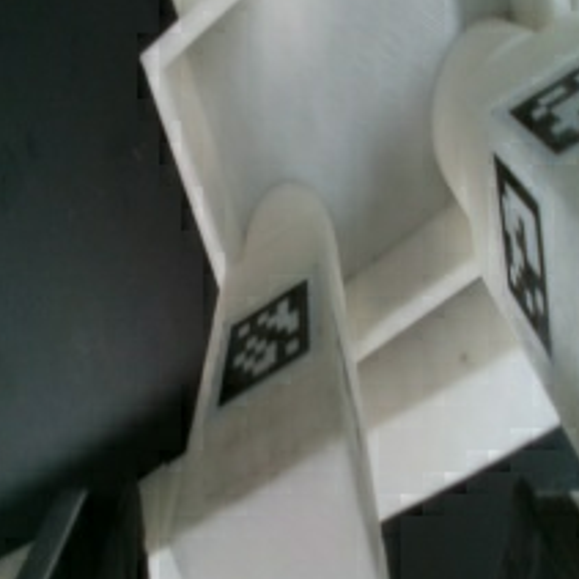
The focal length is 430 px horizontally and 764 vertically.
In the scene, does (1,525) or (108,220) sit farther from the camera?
(1,525)

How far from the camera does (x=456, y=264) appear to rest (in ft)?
0.435

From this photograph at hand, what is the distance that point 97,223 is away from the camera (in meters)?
0.153

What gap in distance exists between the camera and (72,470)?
0.178m

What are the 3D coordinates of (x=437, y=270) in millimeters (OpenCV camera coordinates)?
(47, -3, 136)

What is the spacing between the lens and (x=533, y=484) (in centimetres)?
17.8

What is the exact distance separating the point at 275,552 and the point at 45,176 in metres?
0.118

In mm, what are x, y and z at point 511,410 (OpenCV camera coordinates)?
(70, 21, 136)

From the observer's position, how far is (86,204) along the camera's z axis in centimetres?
15.2

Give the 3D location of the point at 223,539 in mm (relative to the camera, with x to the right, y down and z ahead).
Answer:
(-12, 25, 78)

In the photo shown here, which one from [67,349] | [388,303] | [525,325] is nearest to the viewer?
[525,325]

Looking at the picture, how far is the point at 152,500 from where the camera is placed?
0.169 m

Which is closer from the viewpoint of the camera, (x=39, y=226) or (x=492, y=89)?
(x=492, y=89)

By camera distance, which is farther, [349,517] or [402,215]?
[402,215]

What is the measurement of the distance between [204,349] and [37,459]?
0.245 feet

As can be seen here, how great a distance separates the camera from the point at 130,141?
147 millimetres

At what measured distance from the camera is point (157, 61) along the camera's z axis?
0.122 metres

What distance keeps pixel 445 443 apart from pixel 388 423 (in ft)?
0.063

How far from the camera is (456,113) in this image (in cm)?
12.3

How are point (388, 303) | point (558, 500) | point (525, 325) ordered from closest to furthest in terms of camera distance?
1. point (558, 500)
2. point (525, 325)
3. point (388, 303)

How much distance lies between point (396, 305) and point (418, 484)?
3.4cm

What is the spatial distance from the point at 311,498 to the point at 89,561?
0.123ft

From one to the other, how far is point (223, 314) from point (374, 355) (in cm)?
5.7
